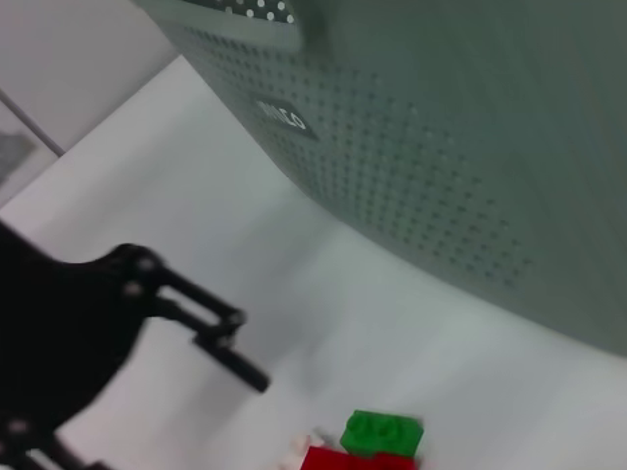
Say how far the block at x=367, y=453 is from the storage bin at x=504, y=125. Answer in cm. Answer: 17.0cm.
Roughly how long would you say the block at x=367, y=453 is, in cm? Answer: 3.3cm.
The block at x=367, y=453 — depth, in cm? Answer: 32.9cm.
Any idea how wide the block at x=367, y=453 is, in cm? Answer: 1.6cm.
